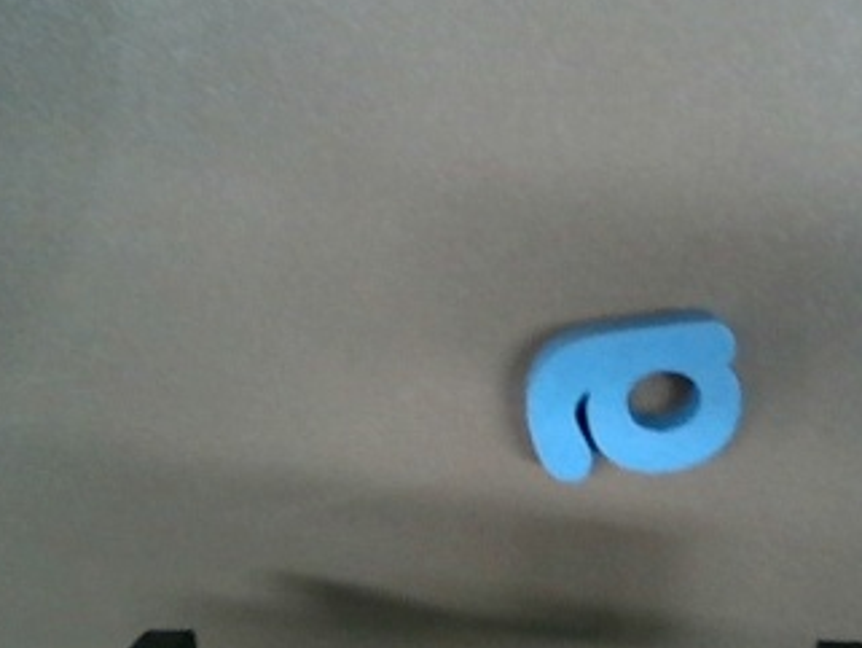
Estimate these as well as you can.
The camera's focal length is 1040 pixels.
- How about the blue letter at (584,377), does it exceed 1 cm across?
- yes
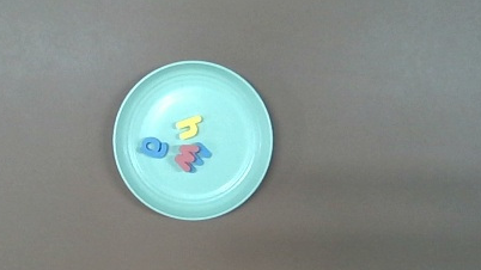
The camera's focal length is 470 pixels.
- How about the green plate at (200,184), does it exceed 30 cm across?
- no
